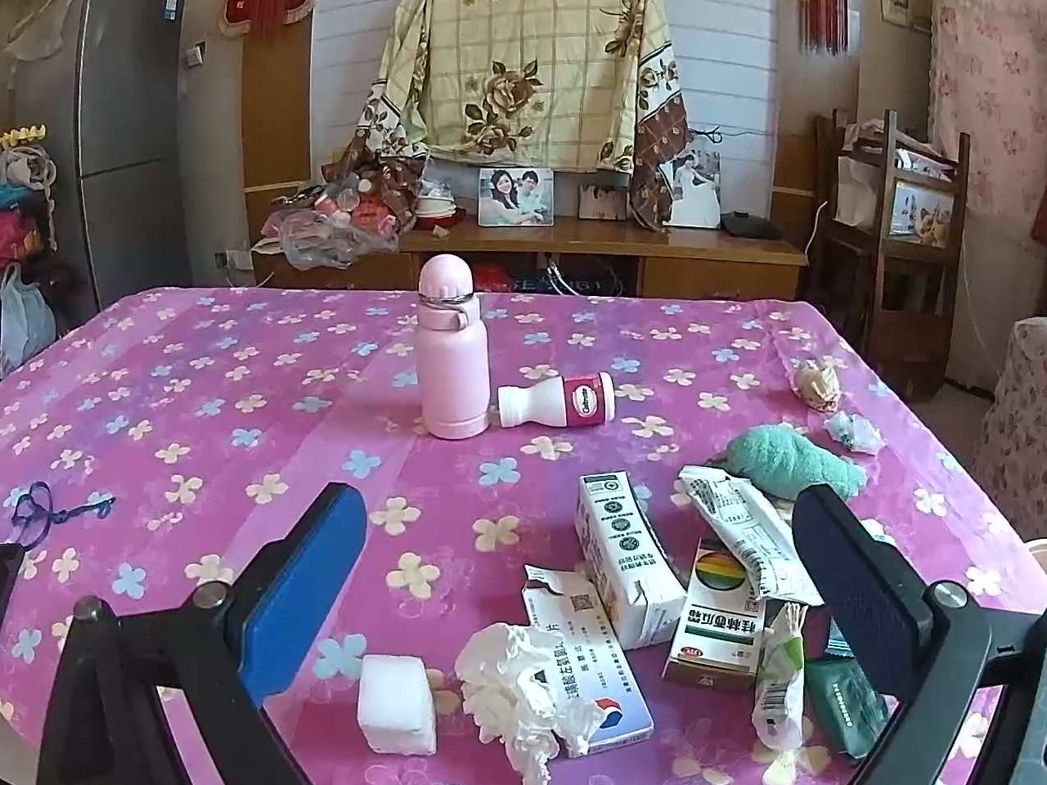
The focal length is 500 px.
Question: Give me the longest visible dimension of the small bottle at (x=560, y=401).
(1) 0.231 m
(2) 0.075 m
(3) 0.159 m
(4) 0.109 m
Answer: 4

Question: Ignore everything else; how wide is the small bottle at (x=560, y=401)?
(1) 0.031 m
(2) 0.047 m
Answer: 2

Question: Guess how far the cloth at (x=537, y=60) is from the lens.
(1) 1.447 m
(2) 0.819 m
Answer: 1

